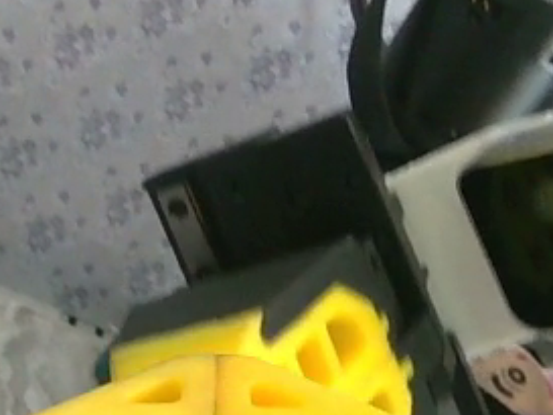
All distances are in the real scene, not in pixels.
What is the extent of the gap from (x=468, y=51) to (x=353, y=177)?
77mm

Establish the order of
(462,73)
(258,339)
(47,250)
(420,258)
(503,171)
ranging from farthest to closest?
(47,250) > (462,73) > (420,258) > (503,171) > (258,339)

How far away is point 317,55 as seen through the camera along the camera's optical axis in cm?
75.0

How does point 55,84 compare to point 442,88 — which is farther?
point 55,84

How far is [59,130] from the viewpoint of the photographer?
75.4 centimetres

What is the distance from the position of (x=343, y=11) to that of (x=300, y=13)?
0.040m

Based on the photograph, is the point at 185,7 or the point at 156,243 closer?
the point at 185,7

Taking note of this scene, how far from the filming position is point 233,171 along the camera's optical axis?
0.207m

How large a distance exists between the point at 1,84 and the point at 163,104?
15.5 cm

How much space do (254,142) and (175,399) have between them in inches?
4.97

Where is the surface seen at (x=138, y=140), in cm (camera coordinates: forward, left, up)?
(76.9, 13.5, 6.5)

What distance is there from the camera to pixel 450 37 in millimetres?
247

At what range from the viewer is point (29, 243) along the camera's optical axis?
2.652ft

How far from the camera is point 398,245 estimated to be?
0.195 meters

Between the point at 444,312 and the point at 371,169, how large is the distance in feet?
0.138

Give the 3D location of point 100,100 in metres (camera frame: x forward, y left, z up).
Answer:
(0.745, 0.169, 0.102)

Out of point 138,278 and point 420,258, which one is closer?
point 420,258

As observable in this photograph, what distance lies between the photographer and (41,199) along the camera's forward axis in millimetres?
786

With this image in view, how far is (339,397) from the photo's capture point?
8.2 centimetres

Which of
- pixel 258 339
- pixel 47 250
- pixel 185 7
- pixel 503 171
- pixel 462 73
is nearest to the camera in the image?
pixel 258 339

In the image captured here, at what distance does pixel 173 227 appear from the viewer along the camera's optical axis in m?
0.222

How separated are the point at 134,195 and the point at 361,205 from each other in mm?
627

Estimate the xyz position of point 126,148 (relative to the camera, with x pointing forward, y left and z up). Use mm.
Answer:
(771, 147, 58)
